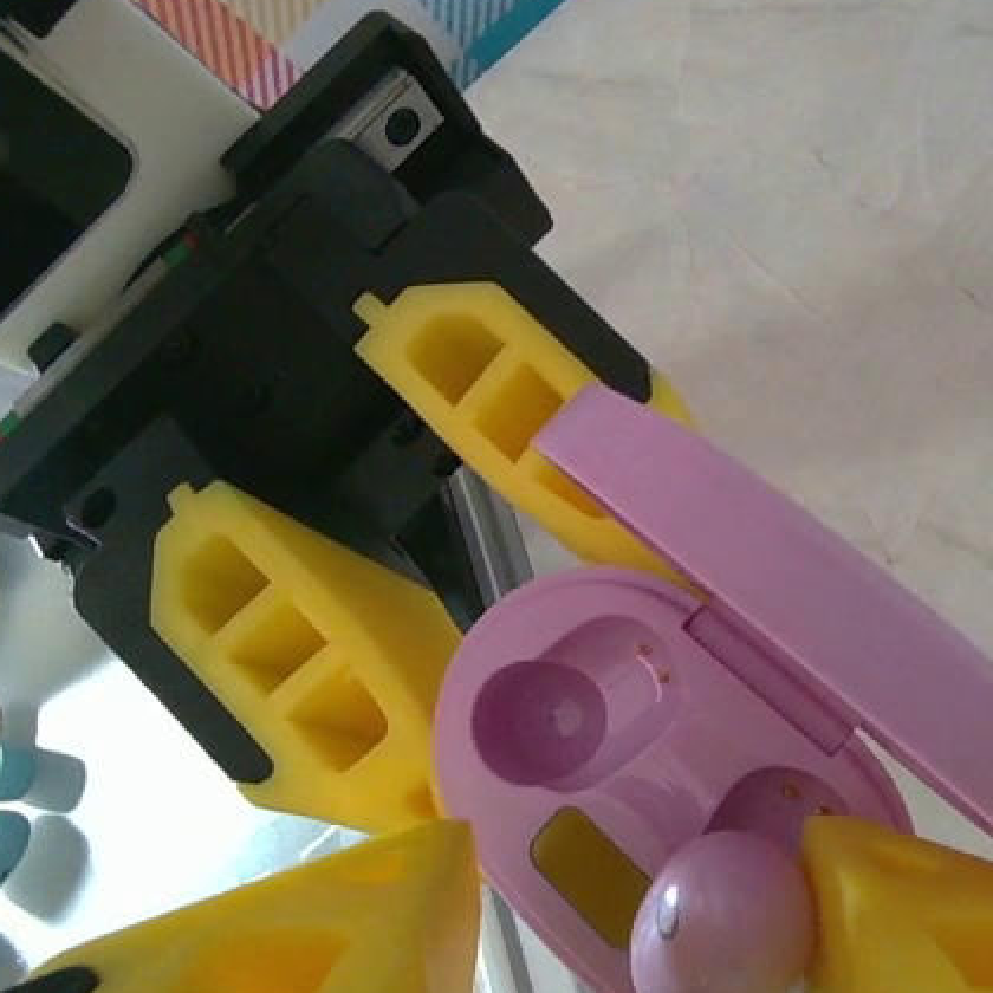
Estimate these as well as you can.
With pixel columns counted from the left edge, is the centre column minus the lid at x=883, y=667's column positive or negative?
negative

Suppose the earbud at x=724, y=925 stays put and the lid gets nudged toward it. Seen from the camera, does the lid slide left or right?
left

